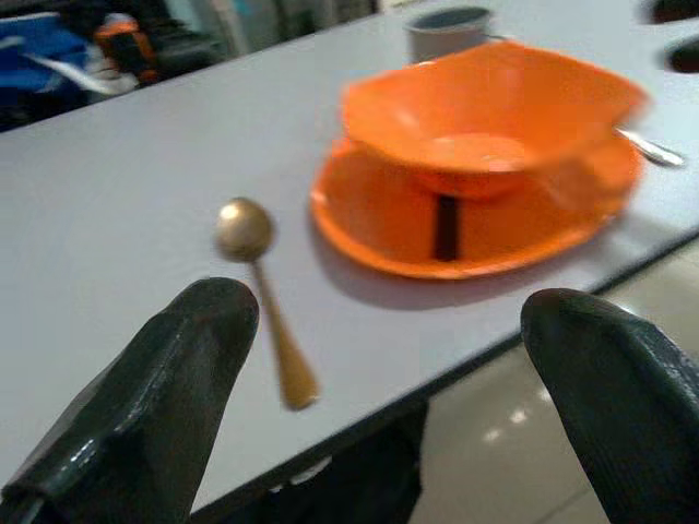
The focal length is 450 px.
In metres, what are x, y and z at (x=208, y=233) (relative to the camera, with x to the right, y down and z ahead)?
(-0.109, -0.022, 0.341)

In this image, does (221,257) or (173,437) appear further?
(221,257)

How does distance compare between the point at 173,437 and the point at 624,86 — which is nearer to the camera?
the point at 173,437

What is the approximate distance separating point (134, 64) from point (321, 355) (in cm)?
78.1

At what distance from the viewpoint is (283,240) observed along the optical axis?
1.033 ft

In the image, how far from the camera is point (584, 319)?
0.260ft

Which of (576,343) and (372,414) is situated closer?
(576,343)

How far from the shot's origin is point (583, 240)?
26.5 cm

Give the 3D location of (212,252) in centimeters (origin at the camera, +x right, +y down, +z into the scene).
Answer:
(-10.0, -0.7, 32.0)

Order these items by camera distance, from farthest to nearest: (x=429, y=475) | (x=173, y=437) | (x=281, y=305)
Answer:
(x=429, y=475), (x=281, y=305), (x=173, y=437)

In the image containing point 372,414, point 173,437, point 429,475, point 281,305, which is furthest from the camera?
point 429,475

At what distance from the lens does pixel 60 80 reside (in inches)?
29.29

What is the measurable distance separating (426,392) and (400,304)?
5.3 cm

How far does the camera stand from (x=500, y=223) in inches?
11.11

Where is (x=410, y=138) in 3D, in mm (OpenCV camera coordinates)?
(46, -97, 349)

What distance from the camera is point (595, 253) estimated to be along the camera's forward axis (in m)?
0.256

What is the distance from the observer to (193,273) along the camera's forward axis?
0.307 m

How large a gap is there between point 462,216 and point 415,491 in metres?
0.657

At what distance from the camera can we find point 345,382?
222 mm

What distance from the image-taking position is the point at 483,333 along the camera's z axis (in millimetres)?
229

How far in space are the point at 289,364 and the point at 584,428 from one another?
0.173 metres

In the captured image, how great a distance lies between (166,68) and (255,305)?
2.733ft

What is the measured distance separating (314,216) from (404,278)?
0.097 m
